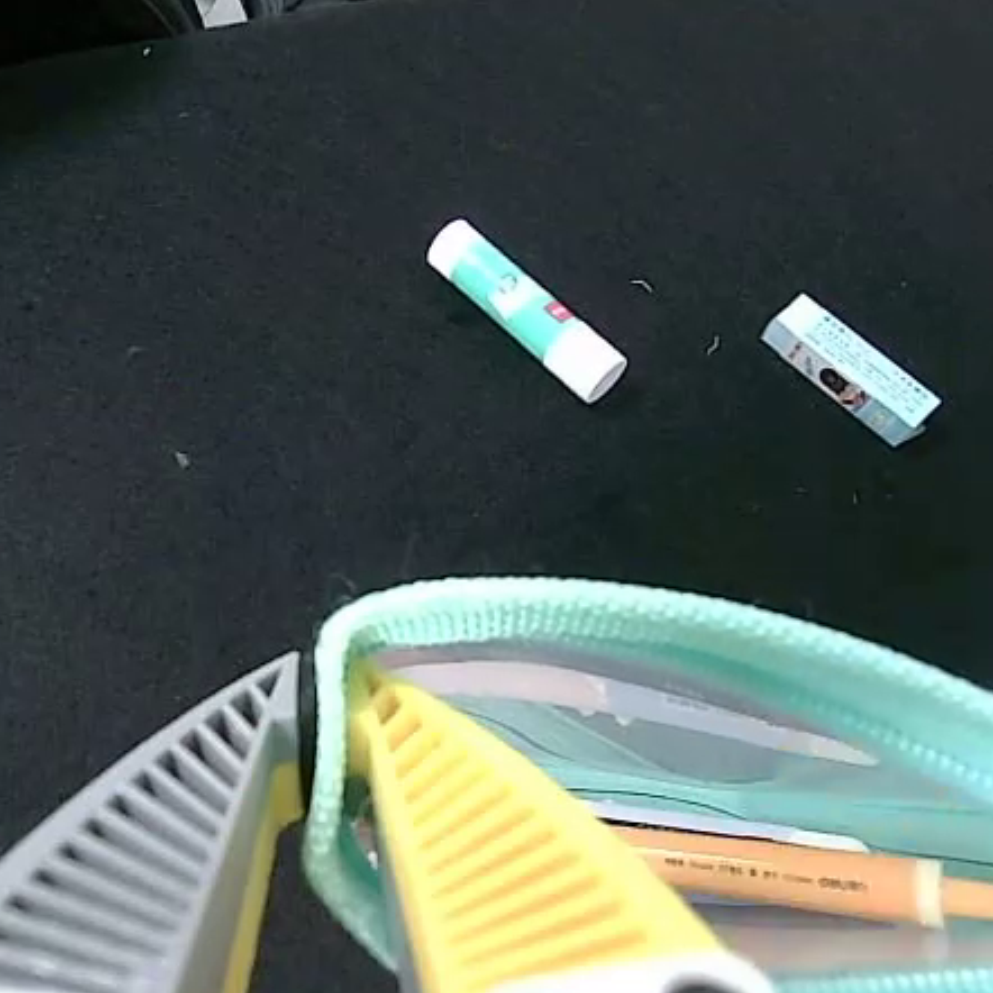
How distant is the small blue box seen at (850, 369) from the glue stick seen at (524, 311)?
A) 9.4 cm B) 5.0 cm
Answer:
A
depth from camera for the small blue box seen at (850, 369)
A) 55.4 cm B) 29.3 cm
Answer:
B
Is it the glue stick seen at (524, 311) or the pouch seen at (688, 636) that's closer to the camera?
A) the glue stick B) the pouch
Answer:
B
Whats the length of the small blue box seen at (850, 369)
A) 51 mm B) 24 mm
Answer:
A
